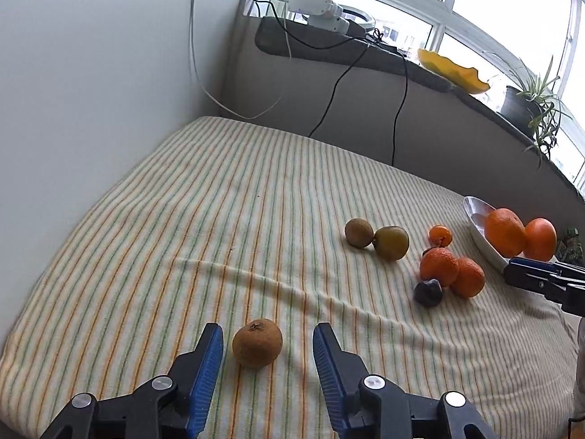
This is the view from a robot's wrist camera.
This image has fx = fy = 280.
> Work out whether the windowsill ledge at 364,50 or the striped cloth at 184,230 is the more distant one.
the windowsill ledge
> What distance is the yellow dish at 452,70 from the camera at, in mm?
402 mm
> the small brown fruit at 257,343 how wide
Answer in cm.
2.8 cm
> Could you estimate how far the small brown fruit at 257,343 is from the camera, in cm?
13.5 cm
